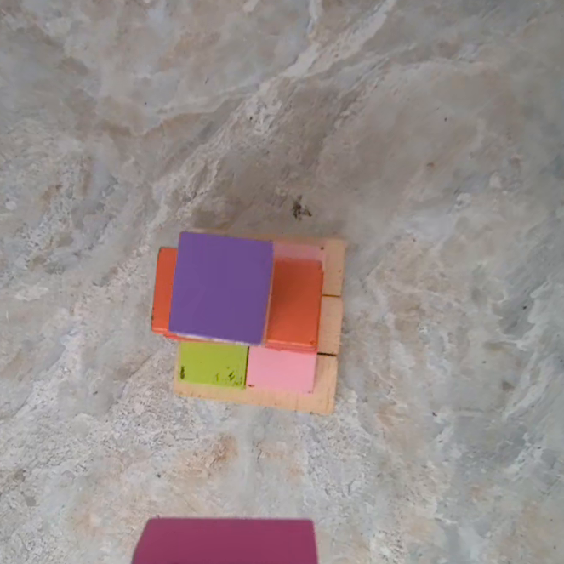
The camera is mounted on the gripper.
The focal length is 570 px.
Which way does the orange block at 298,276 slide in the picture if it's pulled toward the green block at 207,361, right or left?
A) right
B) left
B
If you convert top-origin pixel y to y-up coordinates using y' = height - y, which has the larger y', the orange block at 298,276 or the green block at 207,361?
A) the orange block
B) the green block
A
